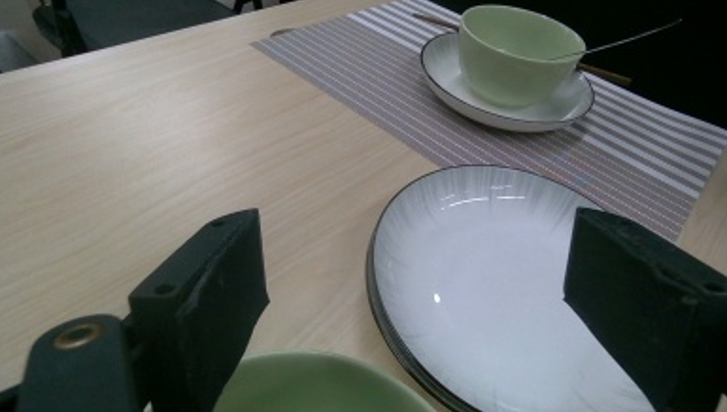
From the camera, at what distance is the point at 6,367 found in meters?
0.21

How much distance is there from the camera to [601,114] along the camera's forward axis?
17.22 inches

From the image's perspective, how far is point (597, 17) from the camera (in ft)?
2.90

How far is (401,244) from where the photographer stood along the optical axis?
0.842 feet

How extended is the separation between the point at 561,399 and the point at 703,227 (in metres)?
0.24

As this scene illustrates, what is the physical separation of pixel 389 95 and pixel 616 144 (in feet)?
0.77

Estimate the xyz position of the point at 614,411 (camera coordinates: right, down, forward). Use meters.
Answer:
(0.123, 0.100, 0.194)

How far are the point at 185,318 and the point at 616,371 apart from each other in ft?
0.78

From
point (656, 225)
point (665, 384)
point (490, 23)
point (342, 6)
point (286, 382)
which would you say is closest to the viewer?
point (665, 384)

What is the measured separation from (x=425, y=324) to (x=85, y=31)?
1.01 meters

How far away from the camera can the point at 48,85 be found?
372mm

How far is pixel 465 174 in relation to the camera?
28.9 cm

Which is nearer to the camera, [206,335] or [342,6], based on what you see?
[206,335]

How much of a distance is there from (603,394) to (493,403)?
0.200 ft

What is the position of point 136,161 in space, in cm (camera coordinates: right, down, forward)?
(-17.3, -3.4, 31.7)

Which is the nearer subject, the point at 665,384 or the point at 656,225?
the point at 665,384

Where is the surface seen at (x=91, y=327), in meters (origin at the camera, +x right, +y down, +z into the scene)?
(-0.042, 0.019, 0.063)

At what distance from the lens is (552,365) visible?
222mm

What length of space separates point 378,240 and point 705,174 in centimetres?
35.6

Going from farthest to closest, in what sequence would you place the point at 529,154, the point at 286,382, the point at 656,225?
the point at 529,154, the point at 656,225, the point at 286,382

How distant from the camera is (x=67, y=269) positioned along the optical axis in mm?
250

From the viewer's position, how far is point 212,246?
7.9 centimetres

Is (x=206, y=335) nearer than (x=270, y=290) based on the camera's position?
Yes
